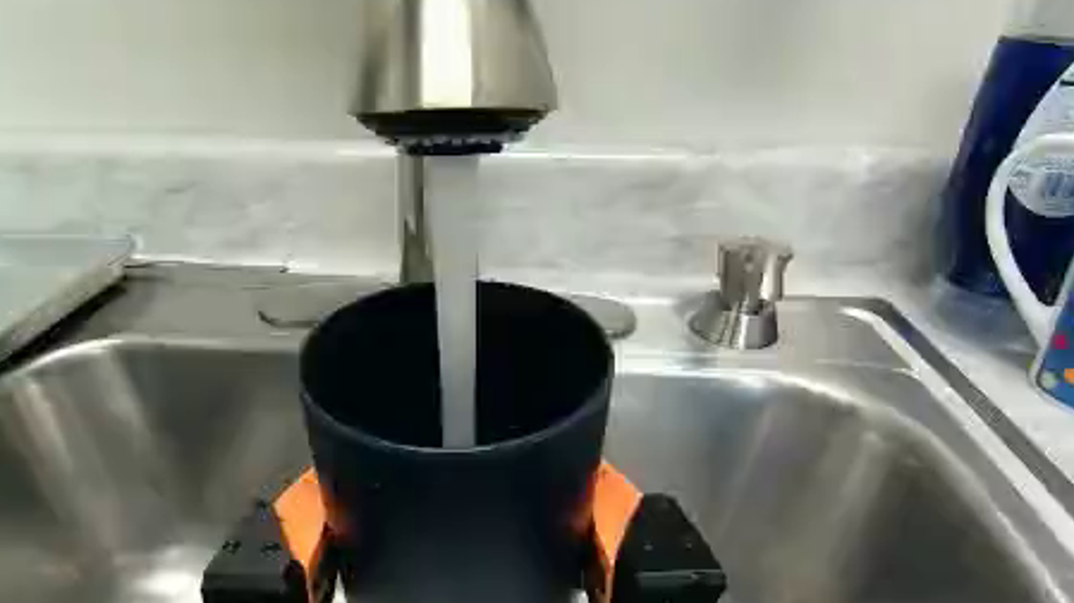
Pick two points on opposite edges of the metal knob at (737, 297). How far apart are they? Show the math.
Real size ≈ 6.6 cm
Edge pixels: (729, 347), (747, 239)
Apparent size = sqrt((747 - 729)^2 + (347 - 239)^2) = 109 px
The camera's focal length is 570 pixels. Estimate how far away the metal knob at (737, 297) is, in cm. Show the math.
Distance from the camera = focal length * real size / apparent size = 570 * 6.6 / 109 = 34.5 cm
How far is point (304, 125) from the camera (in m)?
0.442
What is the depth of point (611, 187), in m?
0.414
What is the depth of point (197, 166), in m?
0.448
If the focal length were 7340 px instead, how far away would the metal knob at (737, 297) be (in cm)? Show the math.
Distance from the camera = focal length * real size / apparent size = 7340 * 6.6 / 109 = 444.4 cm
